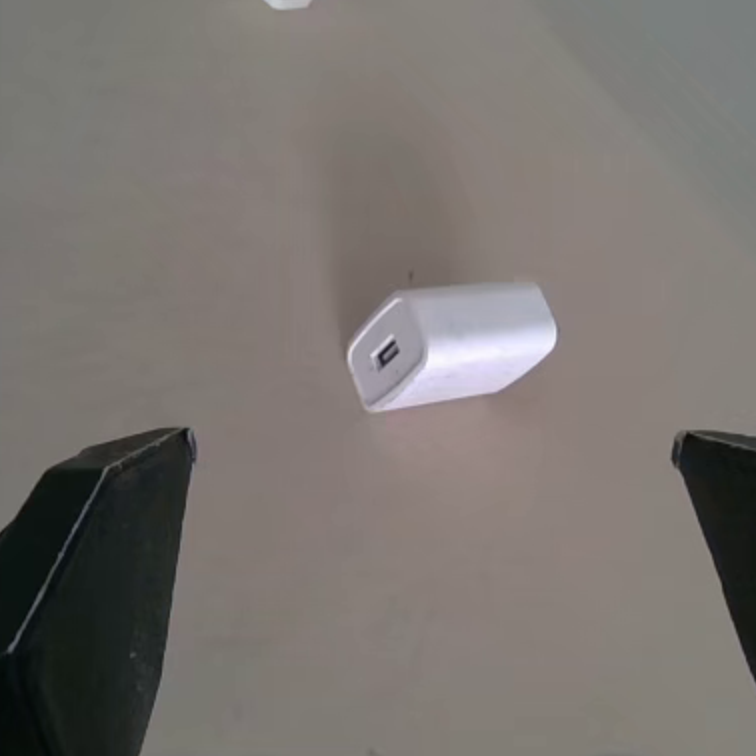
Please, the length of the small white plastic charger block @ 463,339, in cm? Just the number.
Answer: 5.9
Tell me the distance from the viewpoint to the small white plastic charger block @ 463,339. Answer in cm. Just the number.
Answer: 20.8
